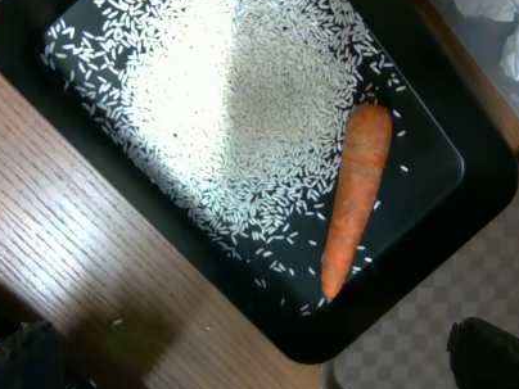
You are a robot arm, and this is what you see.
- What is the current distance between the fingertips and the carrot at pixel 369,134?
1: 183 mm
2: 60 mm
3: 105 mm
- 1
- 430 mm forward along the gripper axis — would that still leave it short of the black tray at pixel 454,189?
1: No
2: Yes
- 1
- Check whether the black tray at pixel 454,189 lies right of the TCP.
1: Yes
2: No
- 1
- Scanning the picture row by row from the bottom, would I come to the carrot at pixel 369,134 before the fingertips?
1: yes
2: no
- 2
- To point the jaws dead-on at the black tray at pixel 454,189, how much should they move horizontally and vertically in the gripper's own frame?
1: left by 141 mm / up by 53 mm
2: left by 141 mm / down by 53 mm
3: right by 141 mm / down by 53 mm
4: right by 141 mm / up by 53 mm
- 3
